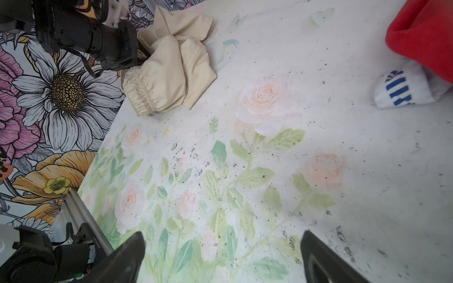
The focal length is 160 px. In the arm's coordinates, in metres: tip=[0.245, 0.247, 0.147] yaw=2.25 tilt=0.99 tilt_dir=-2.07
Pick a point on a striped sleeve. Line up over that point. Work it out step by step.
Striped sleeve: at (401, 90)
Where the gripper would land: (275, 229)
Error right in the image ≈ 0.155 m
Error up in the image ≈ 0.127 m
Image right, in the arm's axes = (cos(yaw), sin(yaw)) = (cos(2.25), sin(2.25)) = (-0.628, 0.778)
Image up, in the arm's axes = (-sin(yaw), cos(yaw)) = (-0.778, -0.628)
Move = error right * image right + error up * image up = 0.155 * (-0.628, 0.778) + 0.127 * (-0.778, -0.628) = (-0.196, 0.041) m
New position = tip + move = (0.245, 0.247) + (-0.196, 0.041) = (0.049, 0.288) m
Length of the move = sqrt((-0.196)^2 + 0.041^2) = 0.200 m
Lined up already (within 0.02 m)? 0.200 >= 0.02, so no
